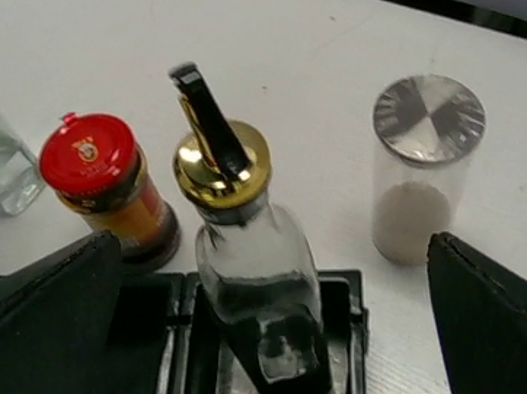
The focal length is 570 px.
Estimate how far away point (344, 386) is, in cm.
40.8
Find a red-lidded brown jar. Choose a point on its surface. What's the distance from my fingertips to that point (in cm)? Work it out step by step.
Where the fingertips would meet: at (273, 245), depth ≈ 14.9 cm
Red-lidded brown jar: at (95, 165), depth ≈ 37.8 cm
Ahead = object depth - fingertip depth = 37.8 - 14.9 = 22.9 cm
Right of the fingertips ≈ -12.8 cm
Down from the fingertips ≈ -2.8 cm
Straight-line distance = sqrt(ahead^2 + right^2 + down^2) = sqrt(22.9^2 + (-12.8)^2 + (-2.8)^2) = 26.4 cm
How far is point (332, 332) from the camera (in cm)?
39.0
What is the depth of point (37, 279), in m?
0.105
